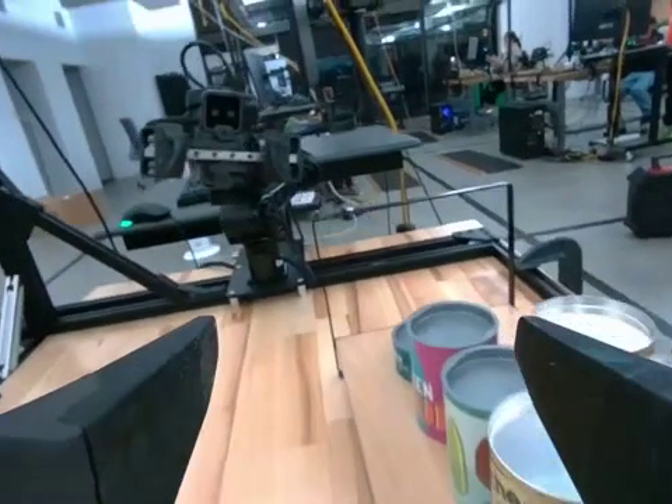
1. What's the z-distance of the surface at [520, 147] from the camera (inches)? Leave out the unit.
181.6
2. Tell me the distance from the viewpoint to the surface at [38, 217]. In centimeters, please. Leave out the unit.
65.3
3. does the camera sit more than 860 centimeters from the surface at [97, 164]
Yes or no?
No.
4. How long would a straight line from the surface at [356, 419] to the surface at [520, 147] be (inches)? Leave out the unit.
188.0
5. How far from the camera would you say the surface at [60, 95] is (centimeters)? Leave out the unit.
468.5
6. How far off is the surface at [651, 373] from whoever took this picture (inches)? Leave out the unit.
2.9
